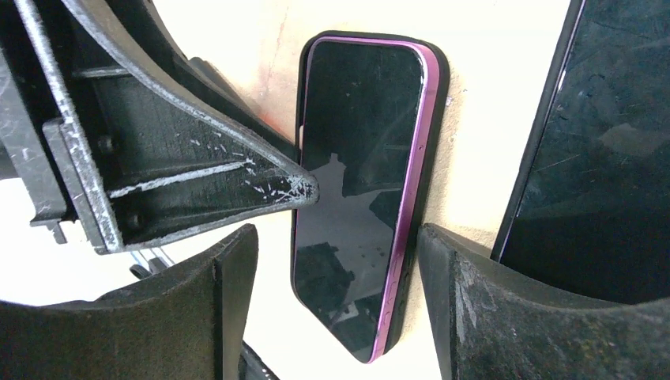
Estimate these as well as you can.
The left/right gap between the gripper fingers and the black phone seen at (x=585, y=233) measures 7 cm right.
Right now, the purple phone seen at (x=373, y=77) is 6 cm from the gripper tips.
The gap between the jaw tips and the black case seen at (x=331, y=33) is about 8 cm.
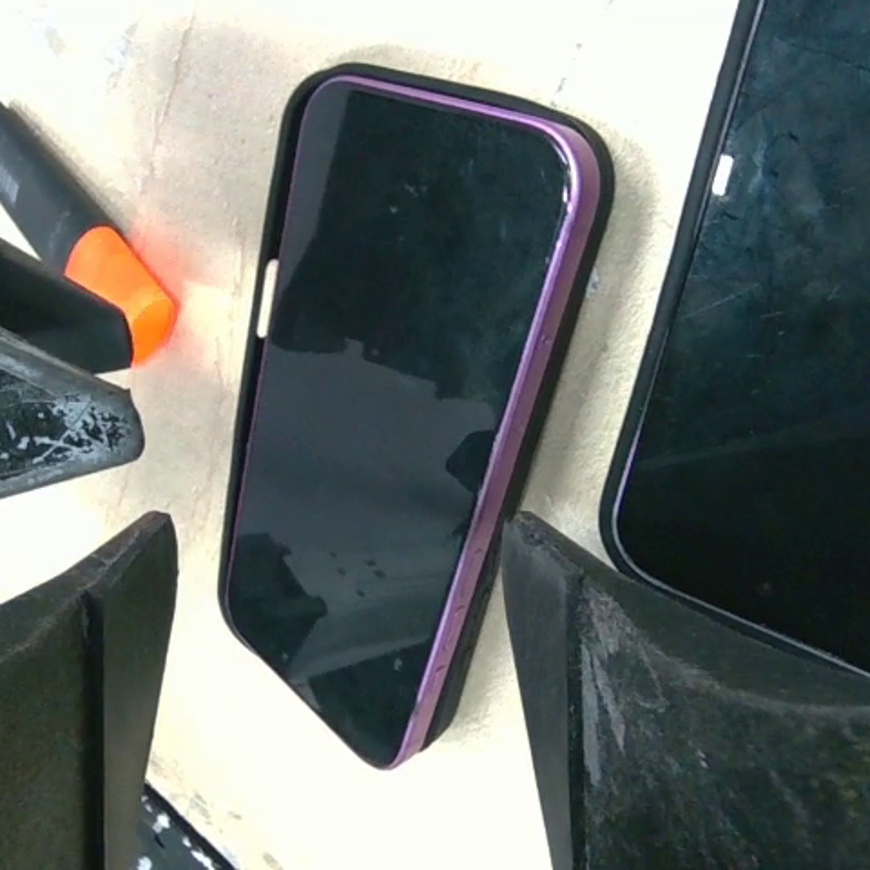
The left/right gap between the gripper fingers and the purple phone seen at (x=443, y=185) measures 2 cm right.
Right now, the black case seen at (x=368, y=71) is 9 cm from the gripper tips.
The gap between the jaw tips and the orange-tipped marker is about 13 cm.
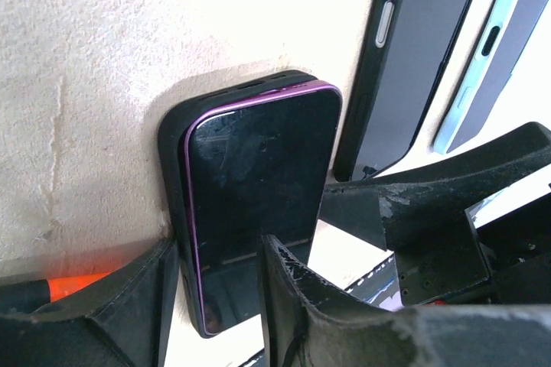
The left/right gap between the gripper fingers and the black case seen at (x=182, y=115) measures 1 cm left.
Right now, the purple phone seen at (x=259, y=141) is 5 cm from the gripper tips.
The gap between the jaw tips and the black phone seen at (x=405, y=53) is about 13 cm.
